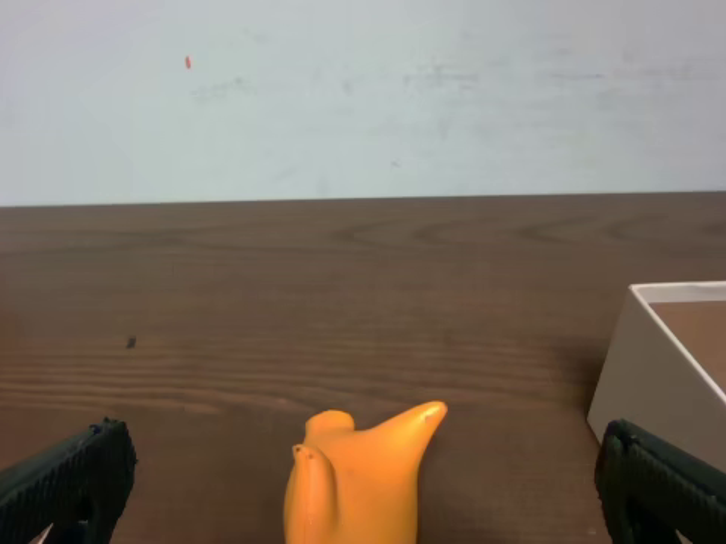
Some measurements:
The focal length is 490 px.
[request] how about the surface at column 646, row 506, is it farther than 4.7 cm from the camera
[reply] yes
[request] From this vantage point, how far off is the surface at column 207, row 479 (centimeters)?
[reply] around 28 cm
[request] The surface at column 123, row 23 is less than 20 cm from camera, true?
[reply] no
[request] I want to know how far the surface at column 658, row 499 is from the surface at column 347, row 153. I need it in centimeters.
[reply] around 54 cm
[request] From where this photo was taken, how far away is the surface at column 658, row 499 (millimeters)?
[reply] around 75 mm
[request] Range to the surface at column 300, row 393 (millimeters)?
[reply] around 335 mm
